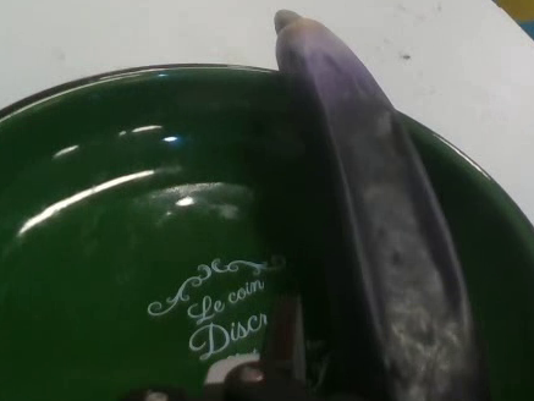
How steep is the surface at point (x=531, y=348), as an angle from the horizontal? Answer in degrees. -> 52°
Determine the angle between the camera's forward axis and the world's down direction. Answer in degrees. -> 43°
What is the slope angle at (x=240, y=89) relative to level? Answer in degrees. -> 45°
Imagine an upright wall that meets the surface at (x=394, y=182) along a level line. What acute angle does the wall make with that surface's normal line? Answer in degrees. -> 7°
